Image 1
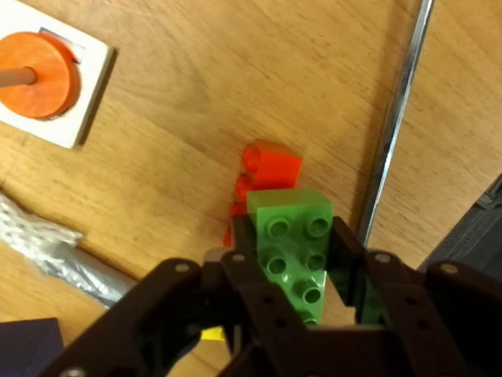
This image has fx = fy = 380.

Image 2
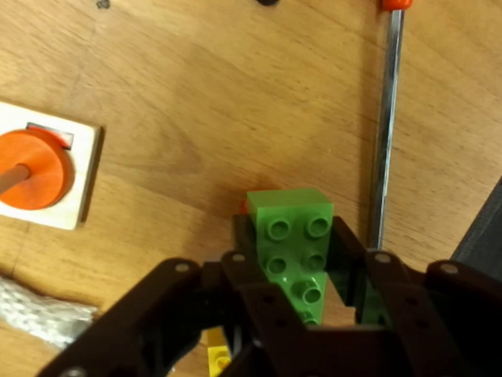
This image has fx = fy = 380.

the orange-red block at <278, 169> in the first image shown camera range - 17.2cm
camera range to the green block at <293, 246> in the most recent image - 15.9cm
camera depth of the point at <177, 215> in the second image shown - 20.1cm
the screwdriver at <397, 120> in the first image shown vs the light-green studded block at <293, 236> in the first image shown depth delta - 4.2cm
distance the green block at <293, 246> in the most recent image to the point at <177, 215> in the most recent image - 7.2cm
